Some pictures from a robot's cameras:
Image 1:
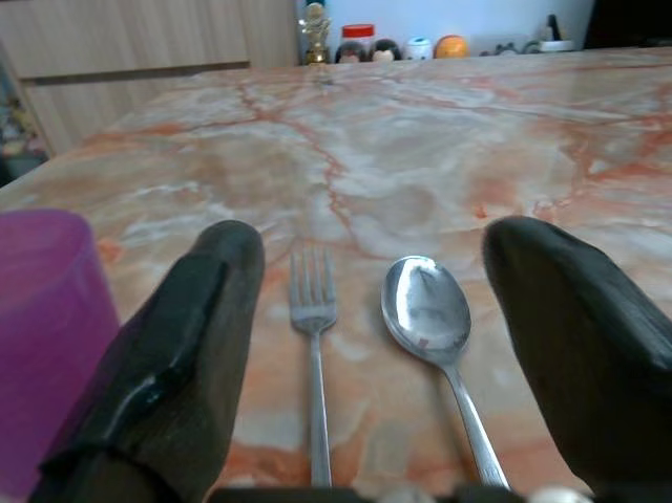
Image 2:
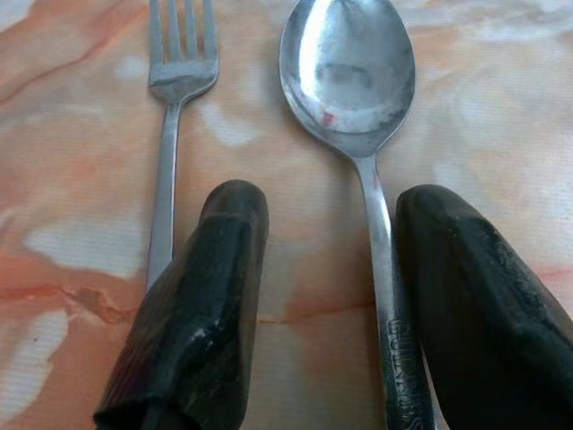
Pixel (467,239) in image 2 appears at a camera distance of 2.9 inches.
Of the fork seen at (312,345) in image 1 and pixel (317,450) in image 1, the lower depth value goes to pixel (317,450) in image 1.
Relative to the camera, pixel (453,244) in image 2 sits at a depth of 2.9 inches.
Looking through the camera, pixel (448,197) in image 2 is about 3.4 inches away.
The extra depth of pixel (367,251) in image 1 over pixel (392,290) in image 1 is 2.3 inches.
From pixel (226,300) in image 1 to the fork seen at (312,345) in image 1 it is 5.0 inches.
